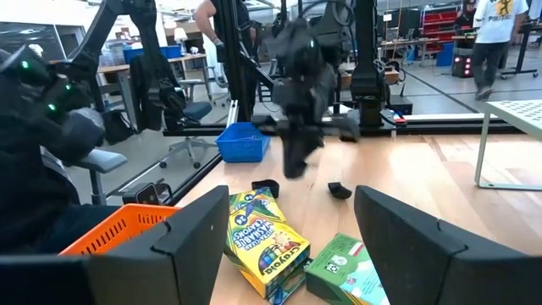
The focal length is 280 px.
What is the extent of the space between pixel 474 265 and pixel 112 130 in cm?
402.8

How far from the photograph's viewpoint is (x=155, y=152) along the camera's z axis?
331.2 centimetres

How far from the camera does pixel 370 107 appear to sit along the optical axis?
28.15 inches

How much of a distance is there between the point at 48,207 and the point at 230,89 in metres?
0.62

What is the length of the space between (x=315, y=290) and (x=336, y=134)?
0.23 m

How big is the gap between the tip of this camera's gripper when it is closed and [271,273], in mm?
202

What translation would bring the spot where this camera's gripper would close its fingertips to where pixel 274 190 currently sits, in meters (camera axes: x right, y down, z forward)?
(-0.002, 0.048, 0.358)

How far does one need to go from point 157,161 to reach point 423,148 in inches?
115.35

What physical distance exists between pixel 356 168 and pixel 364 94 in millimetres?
240

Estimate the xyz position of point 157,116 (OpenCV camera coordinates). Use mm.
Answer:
(-1137, -348, 2787)

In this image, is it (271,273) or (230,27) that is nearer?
(271,273)

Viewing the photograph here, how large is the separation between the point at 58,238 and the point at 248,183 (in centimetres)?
63.6

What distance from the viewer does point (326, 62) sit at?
1.363ft

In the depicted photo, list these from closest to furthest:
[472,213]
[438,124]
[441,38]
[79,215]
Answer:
[472,213]
[438,124]
[79,215]
[441,38]

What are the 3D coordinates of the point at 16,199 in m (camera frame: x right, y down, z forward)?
(-0.634, 0.122, 0.681)

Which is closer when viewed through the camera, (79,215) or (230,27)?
(230,27)

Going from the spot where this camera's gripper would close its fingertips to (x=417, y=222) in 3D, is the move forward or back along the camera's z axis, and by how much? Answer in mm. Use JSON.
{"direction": "back", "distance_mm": 37}

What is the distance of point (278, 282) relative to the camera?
0.28 metres

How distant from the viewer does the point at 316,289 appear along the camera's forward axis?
0.28m

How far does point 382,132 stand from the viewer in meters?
0.71

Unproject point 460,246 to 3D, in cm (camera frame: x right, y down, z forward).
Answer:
(4.2, 2.1, 6.0)

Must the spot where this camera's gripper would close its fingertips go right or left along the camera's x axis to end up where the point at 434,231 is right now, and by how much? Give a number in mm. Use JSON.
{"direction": "right", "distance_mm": 30}

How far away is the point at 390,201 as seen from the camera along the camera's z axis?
8.6 cm

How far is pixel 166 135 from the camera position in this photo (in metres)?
0.90

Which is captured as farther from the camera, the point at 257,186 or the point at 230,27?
the point at 230,27

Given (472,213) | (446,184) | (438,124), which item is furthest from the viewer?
(438,124)

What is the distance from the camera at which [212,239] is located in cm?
8.2
